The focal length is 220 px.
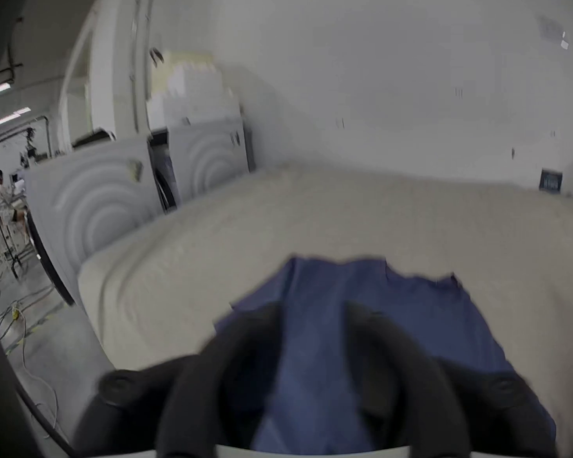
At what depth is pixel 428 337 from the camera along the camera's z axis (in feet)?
0.799

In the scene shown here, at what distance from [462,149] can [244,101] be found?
138.8cm

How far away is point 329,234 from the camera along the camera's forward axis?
21.68 inches

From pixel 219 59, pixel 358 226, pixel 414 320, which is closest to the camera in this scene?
pixel 414 320

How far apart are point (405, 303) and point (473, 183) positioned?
2.973 ft

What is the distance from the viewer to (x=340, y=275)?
0.412m

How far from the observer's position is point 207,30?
118.9 centimetres

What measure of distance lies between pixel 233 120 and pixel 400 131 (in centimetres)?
95.9

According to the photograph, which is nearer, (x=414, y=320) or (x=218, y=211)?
(x=414, y=320)

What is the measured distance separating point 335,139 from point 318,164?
19.0cm

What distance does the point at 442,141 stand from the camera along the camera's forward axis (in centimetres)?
87.0

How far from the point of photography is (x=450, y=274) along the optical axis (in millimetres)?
353

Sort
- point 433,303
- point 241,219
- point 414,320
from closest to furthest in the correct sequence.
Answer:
point 414,320
point 433,303
point 241,219

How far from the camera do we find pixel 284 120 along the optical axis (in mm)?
1269

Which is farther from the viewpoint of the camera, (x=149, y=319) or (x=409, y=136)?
(x=409, y=136)

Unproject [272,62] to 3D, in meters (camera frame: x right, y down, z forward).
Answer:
(-0.121, -1.027, 1.116)

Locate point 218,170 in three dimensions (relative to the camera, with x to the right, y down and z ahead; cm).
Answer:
(-39.2, -32.0, 119.6)

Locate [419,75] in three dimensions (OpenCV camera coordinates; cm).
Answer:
(64.0, -75.1, 77.5)

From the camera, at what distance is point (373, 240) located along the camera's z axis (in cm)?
50.2

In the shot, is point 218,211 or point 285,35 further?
point 285,35

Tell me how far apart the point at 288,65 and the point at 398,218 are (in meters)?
1.118

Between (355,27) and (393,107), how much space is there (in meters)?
0.499

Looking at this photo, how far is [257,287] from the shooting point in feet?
1.368
